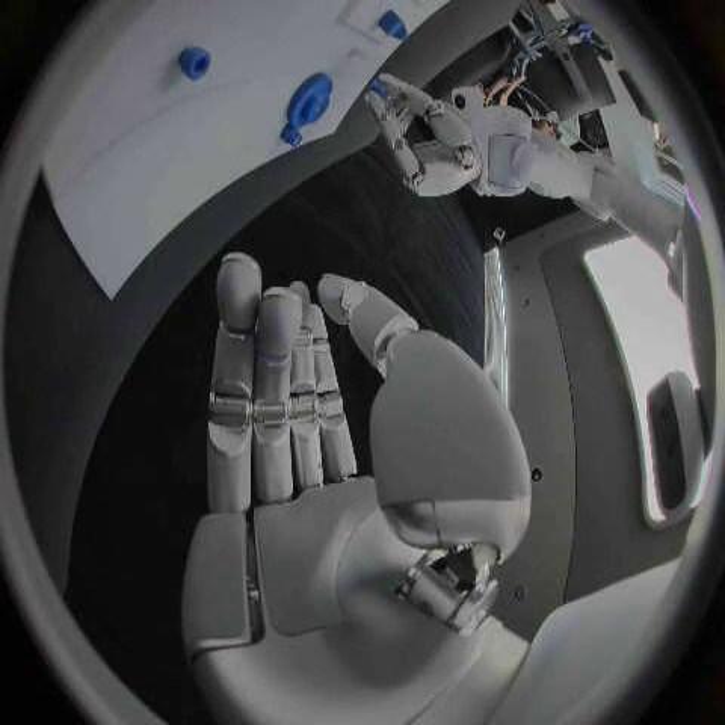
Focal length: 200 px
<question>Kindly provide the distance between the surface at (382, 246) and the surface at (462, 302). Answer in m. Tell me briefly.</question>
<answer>Roughly 0.92 metres.</answer>
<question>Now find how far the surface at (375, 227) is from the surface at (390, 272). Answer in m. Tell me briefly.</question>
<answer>About 0.23 metres apart.</answer>
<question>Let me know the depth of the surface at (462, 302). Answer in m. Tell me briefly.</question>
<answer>Looks like 1.55 metres.</answer>
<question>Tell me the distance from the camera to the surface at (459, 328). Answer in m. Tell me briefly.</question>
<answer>It's 1.44 metres away.</answer>
